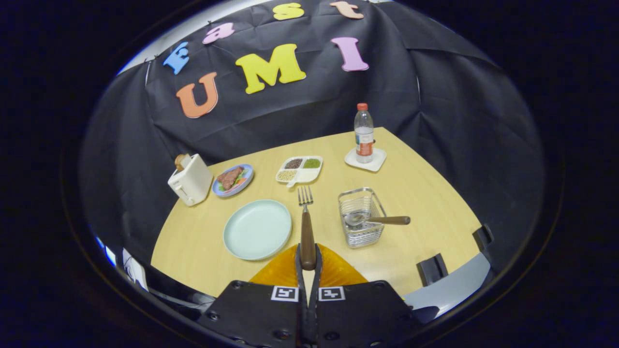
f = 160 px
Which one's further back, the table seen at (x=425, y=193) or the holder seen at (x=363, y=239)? the table
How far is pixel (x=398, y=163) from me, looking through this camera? about 48.6 centimeters
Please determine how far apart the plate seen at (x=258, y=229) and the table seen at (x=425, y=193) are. about 47.5 centimeters
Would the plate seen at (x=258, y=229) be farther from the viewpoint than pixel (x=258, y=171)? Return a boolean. false
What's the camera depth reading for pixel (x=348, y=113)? about 85.1 centimeters
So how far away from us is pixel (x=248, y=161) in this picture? about 76.8 centimeters
